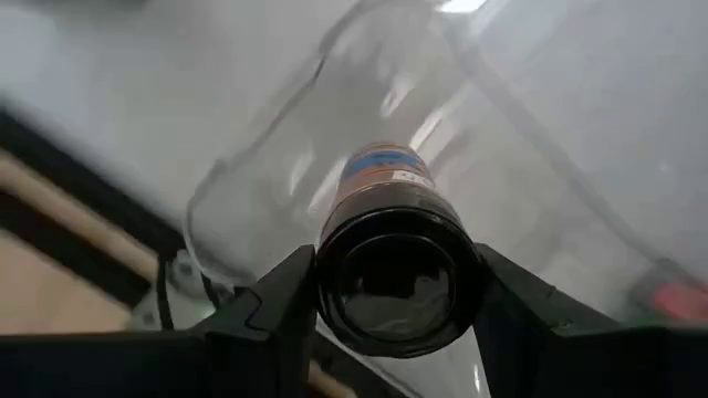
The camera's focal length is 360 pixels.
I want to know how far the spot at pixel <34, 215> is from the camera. About 27.3 cm
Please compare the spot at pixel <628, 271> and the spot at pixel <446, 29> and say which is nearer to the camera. The spot at pixel <446, 29>
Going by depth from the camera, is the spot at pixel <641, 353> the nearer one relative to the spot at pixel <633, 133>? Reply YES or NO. YES
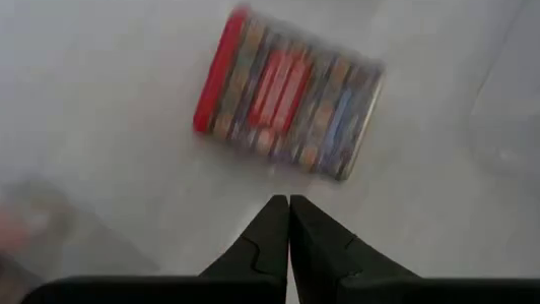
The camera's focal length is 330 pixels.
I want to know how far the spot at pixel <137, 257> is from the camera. About 19.6 cm
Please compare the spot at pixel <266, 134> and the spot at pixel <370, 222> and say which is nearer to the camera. The spot at pixel <266, 134>
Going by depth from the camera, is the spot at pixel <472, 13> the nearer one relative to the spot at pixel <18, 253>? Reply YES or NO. NO
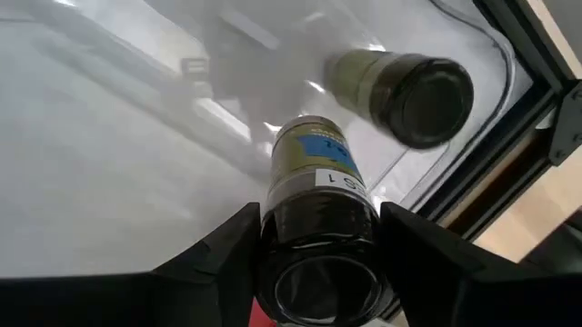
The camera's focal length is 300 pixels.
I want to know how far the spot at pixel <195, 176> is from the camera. About 24.3 cm
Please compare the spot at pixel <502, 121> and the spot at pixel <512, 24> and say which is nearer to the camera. The spot at pixel <512, 24>
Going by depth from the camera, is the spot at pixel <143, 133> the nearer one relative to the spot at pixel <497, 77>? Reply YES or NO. YES
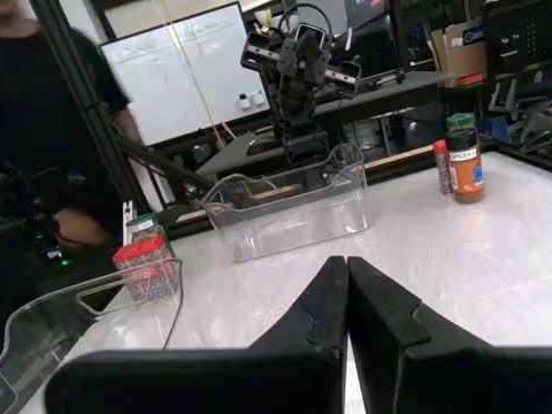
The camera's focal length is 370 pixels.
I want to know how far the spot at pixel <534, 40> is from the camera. About 187.2 cm
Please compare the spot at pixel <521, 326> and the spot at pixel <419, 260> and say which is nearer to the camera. The spot at pixel <521, 326>
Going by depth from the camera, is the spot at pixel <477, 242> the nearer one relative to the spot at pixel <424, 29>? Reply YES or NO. YES
